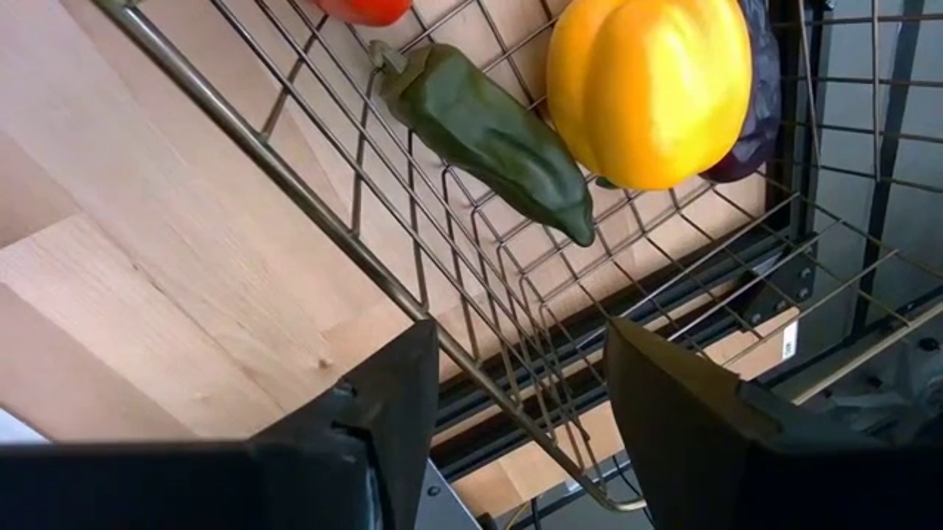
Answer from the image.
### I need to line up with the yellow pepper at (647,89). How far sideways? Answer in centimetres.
right: 5.5

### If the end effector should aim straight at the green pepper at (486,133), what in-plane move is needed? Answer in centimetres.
left: 0.3; up: 3.9

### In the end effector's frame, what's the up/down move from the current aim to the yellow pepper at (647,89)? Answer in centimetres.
up: 5.5

